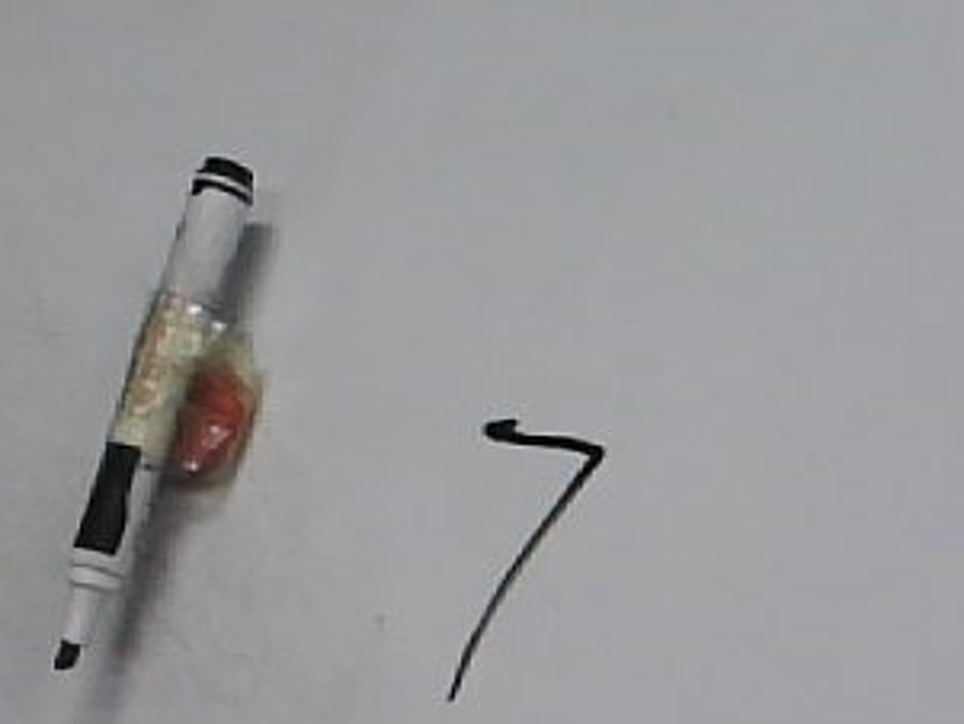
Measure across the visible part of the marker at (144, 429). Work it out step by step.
Actual size ≈ 13.4 cm
Endpoints: (62, 666), (237, 164)
Size in the image = √((237 - 62)² + (666 - 164)²) = 532 px
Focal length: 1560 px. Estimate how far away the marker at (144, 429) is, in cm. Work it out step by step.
Distance from the camera = focal length × actual size / size in the image = 1560 × 13.4 / 532 = 39.3 cm
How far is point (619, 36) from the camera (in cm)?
39.8
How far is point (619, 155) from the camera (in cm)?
38.9
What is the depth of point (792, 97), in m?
0.375
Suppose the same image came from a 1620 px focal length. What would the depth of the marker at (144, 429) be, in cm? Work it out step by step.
Distance from the camera = focal length × actual size / size in the image = 1620 × 13.4 / 532 = 40.8 cm
